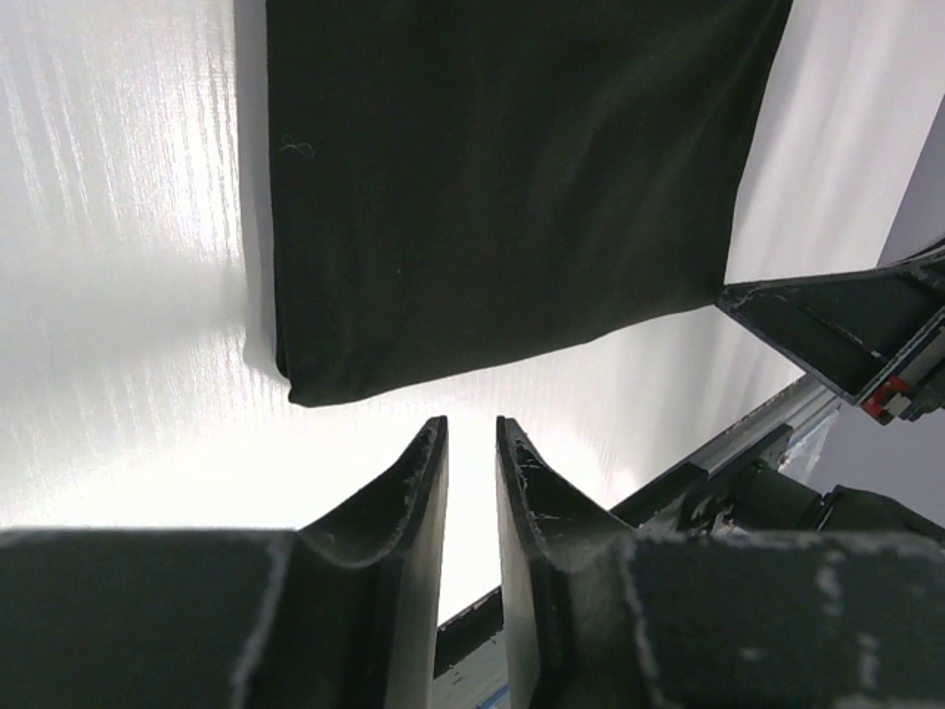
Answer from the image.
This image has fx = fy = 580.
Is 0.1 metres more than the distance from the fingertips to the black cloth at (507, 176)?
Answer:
yes
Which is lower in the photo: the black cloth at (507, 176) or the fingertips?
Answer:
the fingertips
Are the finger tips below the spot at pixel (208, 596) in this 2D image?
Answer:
no
